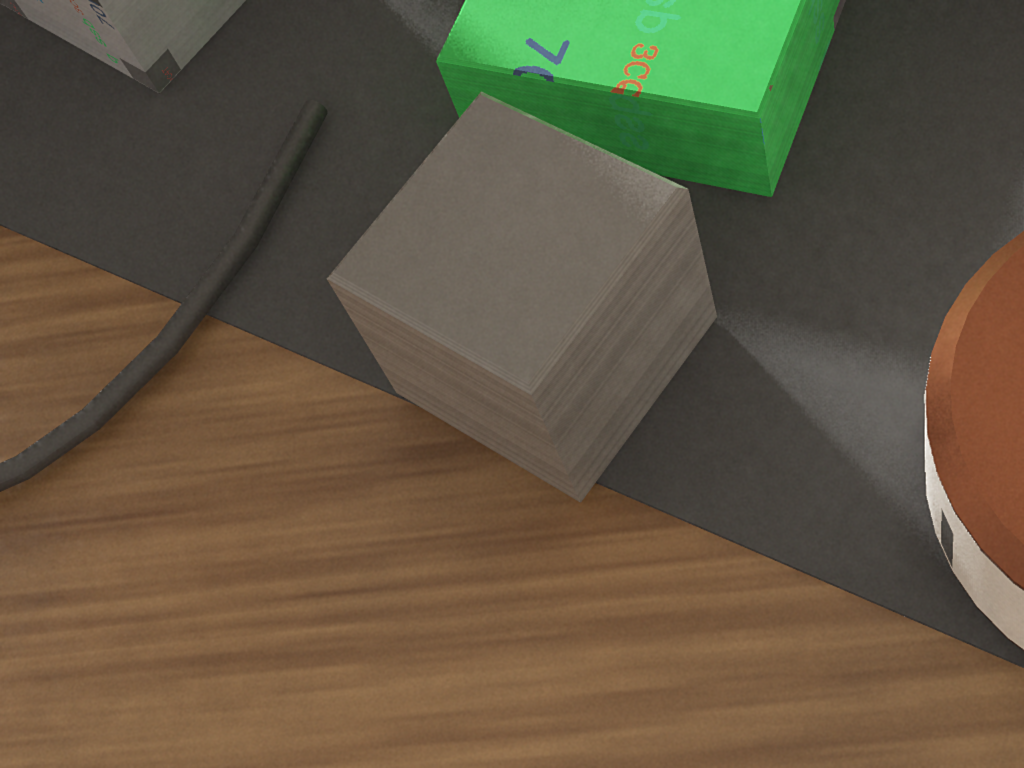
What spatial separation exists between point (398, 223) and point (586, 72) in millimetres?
58

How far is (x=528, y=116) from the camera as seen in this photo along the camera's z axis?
0.297 meters

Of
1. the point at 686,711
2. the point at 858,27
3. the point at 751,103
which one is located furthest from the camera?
the point at 858,27

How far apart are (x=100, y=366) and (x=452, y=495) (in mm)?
89

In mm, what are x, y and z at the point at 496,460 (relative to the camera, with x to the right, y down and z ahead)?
(-3, 15, 319)

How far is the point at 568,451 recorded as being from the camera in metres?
0.292

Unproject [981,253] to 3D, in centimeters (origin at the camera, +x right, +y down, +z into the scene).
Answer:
(9.1, -2.5, 31.5)

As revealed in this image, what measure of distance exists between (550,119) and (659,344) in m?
0.061

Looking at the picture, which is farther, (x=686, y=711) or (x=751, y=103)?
(x=751, y=103)

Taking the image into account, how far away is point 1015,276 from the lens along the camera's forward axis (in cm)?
27.2

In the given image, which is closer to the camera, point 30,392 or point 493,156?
point 493,156

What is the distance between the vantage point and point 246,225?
35.2 cm

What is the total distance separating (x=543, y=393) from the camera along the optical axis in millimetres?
273

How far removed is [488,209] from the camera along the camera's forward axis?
0.946 feet

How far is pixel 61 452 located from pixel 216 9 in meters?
0.116

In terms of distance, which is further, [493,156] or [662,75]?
[662,75]

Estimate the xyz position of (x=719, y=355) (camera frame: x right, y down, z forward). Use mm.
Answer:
(41, -6, 318)

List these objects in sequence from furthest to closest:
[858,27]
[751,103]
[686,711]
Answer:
[858,27]
[751,103]
[686,711]

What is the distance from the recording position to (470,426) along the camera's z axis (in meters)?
0.313

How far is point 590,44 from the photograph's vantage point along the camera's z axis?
325 millimetres

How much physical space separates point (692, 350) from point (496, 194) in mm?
56

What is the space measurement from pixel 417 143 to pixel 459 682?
12.5 cm

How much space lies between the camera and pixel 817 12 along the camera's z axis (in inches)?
13.00
